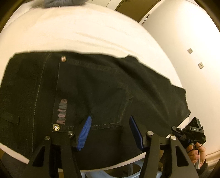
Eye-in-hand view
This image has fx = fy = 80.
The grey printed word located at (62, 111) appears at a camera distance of 11cm.
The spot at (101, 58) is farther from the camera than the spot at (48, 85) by 7cm.
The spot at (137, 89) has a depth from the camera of 19cm.
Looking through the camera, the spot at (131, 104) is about 16cm away.
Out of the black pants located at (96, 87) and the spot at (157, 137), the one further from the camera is the black pants located at (96, 87).
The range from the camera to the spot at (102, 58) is 18cm.
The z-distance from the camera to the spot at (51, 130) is 9cm.
